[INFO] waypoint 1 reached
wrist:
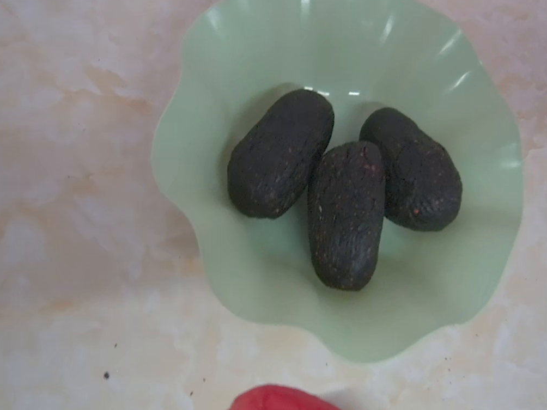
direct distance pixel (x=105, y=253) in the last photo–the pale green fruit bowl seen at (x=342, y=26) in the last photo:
0.21m
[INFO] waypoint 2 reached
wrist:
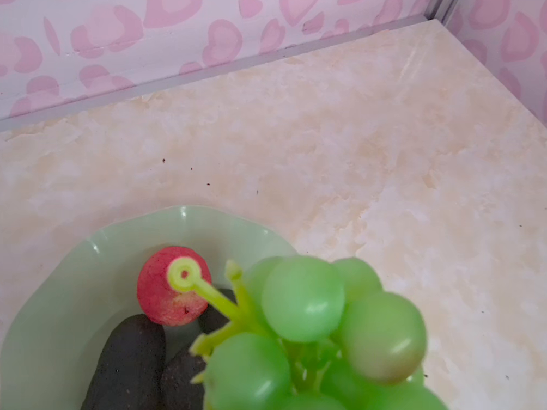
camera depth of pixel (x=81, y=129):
0.41m
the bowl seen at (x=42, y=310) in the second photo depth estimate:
0.25m
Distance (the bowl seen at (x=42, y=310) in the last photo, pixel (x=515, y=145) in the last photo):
0.57m
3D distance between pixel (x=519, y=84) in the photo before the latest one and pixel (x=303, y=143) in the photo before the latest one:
0.25m
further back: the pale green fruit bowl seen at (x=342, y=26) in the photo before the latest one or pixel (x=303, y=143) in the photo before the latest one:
the pale green fruit bowl seen at (x=342, y=26) in the photo before the latest one
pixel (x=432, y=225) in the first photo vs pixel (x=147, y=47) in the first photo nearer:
pixel (x=432, y=225) in the first photo
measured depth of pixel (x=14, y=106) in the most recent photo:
0.43m
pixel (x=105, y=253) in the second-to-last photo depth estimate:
0.24m
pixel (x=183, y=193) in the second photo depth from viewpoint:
0.38m
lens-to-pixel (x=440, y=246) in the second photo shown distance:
0.40m
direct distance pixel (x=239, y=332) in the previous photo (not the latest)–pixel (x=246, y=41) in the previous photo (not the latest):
0.17m
